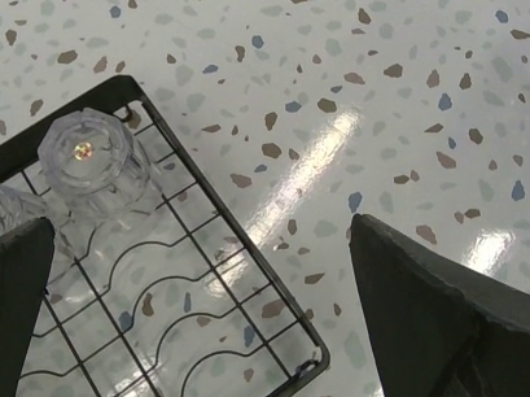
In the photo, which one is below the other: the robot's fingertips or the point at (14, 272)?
The point at (14, 272).

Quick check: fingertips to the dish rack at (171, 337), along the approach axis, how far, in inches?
3.0 inches.

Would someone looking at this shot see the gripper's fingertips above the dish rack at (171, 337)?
Yes.

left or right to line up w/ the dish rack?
Left.

